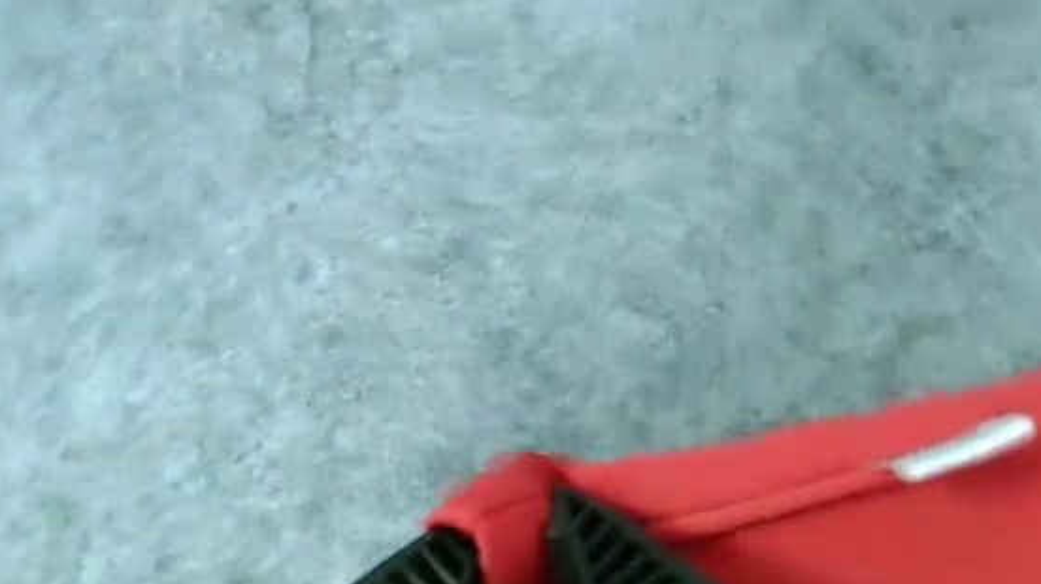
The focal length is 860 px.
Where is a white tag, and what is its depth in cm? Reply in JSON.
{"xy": [964, 447], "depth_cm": 10.0}
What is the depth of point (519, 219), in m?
0.120
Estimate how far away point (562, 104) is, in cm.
12.1
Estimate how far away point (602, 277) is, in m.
0.116
